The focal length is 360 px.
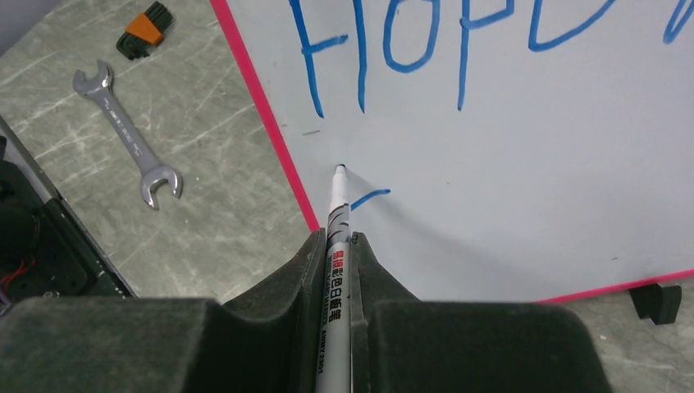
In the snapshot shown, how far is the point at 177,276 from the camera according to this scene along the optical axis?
34.1 centimetres

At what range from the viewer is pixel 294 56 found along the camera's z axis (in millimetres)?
149

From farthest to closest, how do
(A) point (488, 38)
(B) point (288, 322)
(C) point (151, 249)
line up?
(C) point (151, 249) > (A) point (488, 38) > (B) point (288, 322)

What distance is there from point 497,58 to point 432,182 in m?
0.07

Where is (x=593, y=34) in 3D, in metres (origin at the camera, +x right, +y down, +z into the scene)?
(0.106, -0.069, 0.149)

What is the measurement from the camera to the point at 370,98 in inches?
6.40

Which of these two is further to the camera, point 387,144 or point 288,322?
point 387,144

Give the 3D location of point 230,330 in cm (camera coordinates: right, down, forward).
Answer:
(-1.5, 1.7, 4.5)

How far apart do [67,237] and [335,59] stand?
1.228 ft

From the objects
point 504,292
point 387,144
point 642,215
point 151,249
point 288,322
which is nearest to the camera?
point 288,322

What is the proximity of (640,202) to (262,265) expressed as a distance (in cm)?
28.6

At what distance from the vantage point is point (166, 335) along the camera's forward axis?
0.03m

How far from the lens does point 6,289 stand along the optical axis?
0.36 meters

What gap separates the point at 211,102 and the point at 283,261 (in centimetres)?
19.6

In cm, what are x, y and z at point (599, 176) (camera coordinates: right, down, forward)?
(13.9, -1.1, 19.2)

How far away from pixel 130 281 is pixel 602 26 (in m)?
0.41

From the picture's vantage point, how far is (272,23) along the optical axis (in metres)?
0.14

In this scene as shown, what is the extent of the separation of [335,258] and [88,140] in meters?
0.42

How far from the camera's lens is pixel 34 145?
420 mm

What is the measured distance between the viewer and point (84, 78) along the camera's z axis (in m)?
0.43

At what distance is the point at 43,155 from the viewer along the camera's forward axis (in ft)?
1.35

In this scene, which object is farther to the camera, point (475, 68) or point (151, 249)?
point (151, 249)

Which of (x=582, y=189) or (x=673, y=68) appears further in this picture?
(x=582, y=189)
